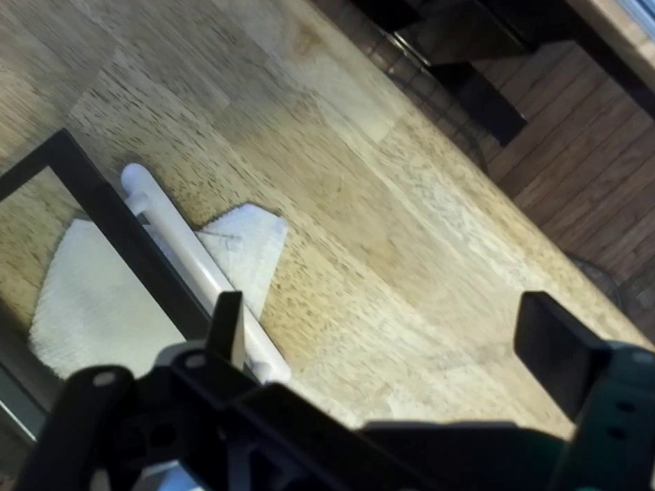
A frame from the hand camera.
### Which lies at the greater depth: the white cloth at (256, 252) or the surface at (534, 295)?
the white cloth at (256, 252)

### Please report the distance between the lens and the surface at (350, 246). Measure in centimeters. A rough figure will do.
about 40 centimeters

### What's the camera's distance to the surface at (104, 291)? Measure in centimeters. A rough figure will do.
about 38 centimeters

### How far into the scene is the surface at (377, 287), counting from the camera? Measure in centimeters. A rough figure will do.
about 41 centimeters

### how much behind the surface at (633, 356) is the surface at (405, 390)
Measure in centimeters. A rough figure will do.
about 32 centimeters

